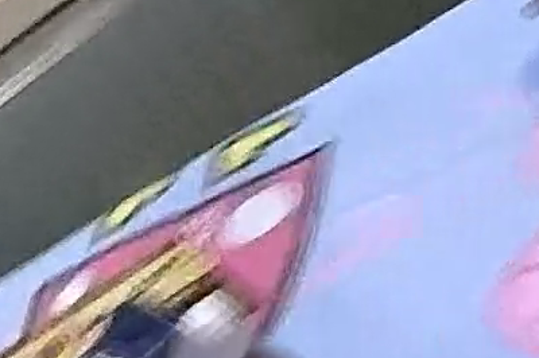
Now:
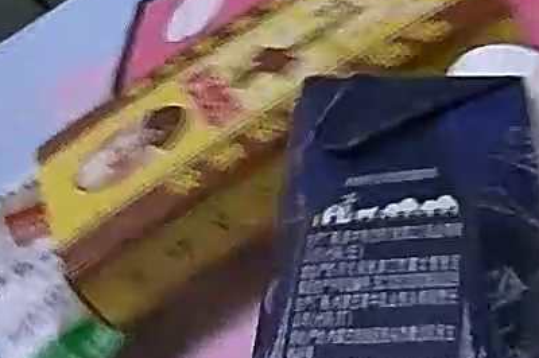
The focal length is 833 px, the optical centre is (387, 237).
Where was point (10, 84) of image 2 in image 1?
out of view
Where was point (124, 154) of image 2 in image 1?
out of view
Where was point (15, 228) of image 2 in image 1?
out of view
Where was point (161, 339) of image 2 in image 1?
out of view
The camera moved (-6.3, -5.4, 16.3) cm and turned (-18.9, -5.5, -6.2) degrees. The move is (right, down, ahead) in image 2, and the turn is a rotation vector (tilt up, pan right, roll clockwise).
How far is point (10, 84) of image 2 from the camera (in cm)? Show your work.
Same point in image 1: out of view, so can't triangulate
Depth ≈ 34.8 cm
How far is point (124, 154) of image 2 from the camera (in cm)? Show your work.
Same point in image 1: out of view, so can't triangulate
Depth ≈ 19.4 cm
